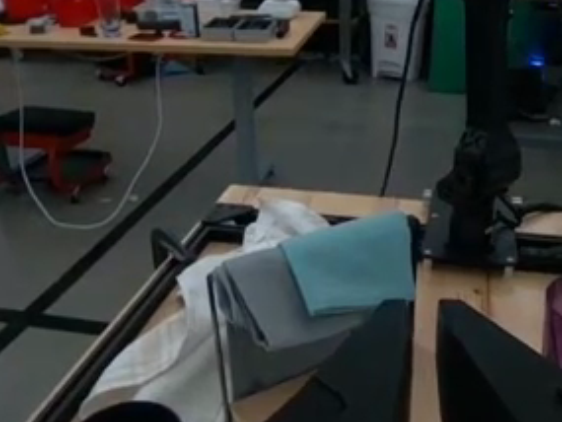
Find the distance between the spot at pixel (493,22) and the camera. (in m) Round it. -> 0.71 metres
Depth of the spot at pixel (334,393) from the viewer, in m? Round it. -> 0.07 metres
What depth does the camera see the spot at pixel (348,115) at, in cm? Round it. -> 452 centimetres
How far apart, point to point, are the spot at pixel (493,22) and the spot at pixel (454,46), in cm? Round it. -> 398 centimetres
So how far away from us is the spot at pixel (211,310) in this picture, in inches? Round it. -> 23 inches
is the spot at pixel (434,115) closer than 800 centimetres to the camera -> yep
